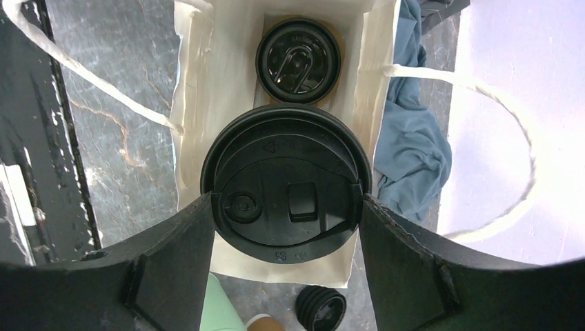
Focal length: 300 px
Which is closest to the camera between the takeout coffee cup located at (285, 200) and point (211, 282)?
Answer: takeout coffee cup located at (285, 200)
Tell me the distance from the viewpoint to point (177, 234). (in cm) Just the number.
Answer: 9.5
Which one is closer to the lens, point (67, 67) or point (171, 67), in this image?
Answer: point (67, 67)
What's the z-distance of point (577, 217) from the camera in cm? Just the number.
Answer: 53.9
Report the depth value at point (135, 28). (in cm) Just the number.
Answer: 34.3
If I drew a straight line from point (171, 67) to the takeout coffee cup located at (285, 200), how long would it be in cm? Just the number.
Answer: 30.5
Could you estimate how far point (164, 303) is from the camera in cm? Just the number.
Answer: 8.6
